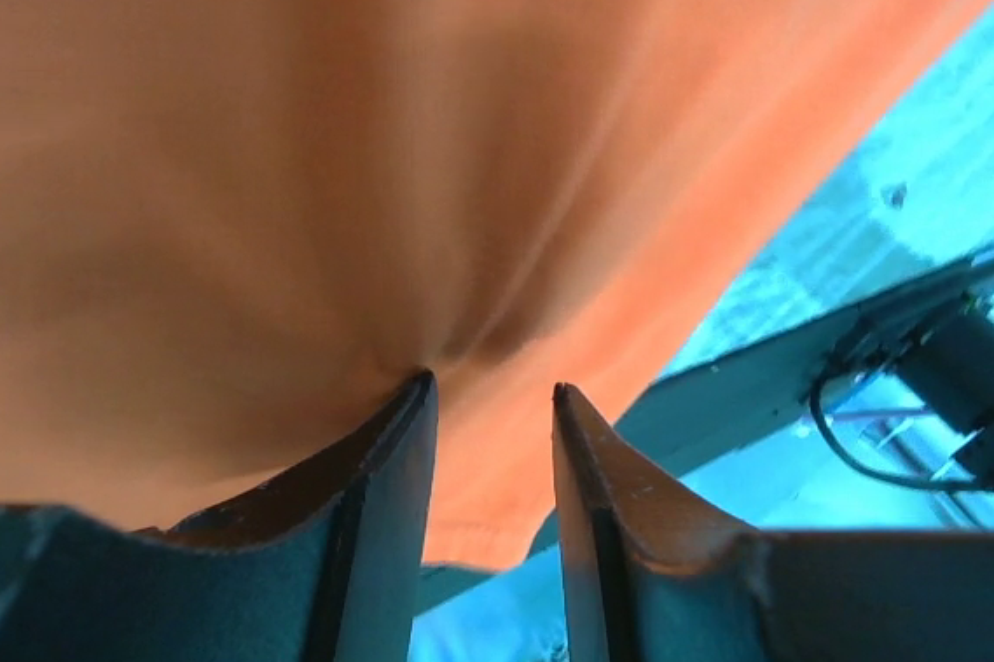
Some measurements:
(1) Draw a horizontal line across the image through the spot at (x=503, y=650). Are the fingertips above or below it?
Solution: above
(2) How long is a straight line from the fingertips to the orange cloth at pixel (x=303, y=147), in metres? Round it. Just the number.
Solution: 0.07
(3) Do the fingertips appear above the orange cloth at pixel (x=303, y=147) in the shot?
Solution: no
